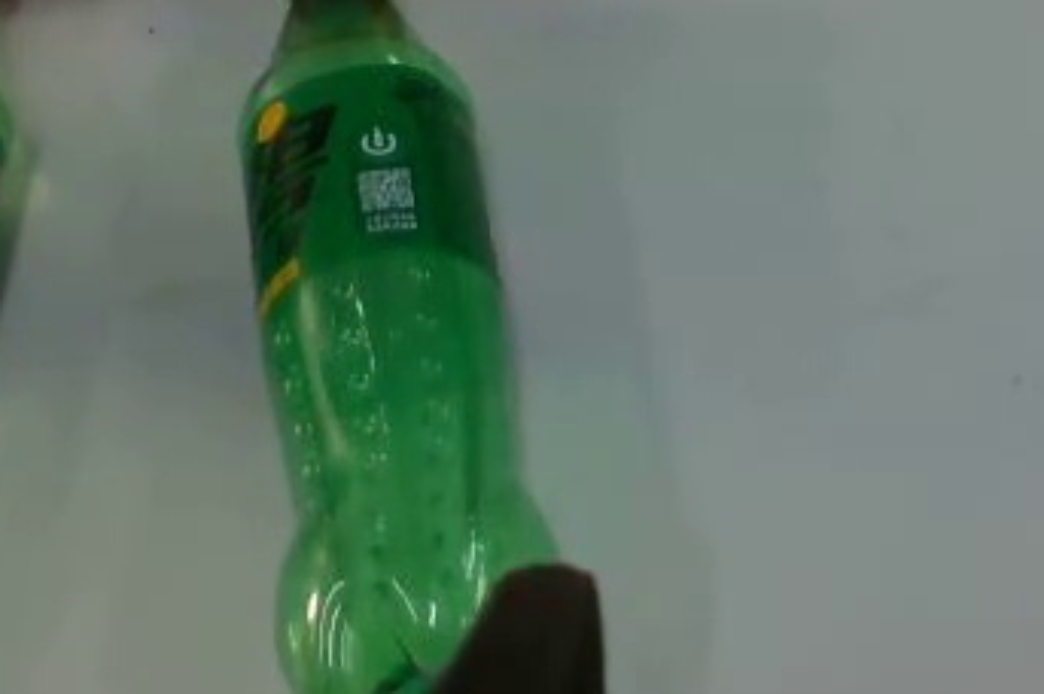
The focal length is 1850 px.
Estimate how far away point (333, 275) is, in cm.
41.8
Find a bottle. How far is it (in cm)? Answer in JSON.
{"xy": [385, 336], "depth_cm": 40.9}
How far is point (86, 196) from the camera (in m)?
0.52
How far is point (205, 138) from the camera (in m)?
0.53
